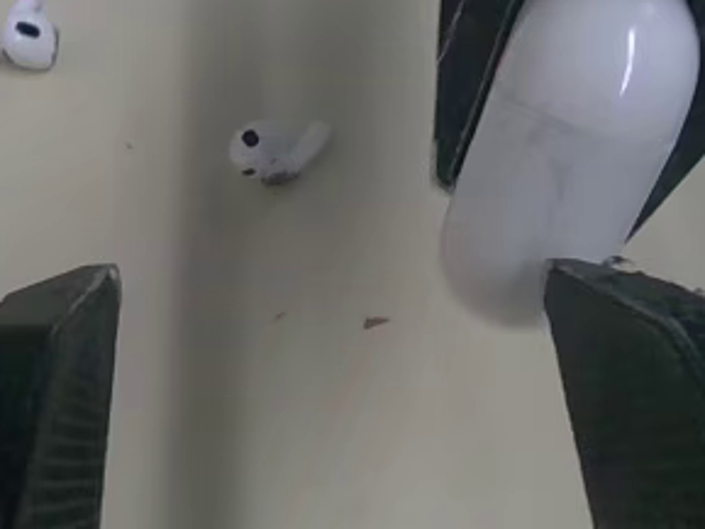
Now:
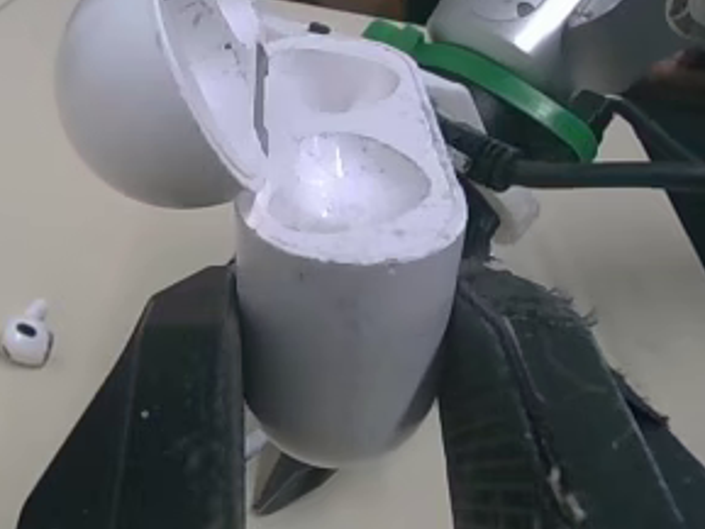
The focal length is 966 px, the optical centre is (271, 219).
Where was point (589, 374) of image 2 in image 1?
on the gripper
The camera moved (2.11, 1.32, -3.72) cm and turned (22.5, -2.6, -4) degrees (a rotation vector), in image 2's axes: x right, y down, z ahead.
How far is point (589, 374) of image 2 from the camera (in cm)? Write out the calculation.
Same point in image 1: it moves with the camera, so can't triangulate
Estimated depth ≈ 7.2 cm
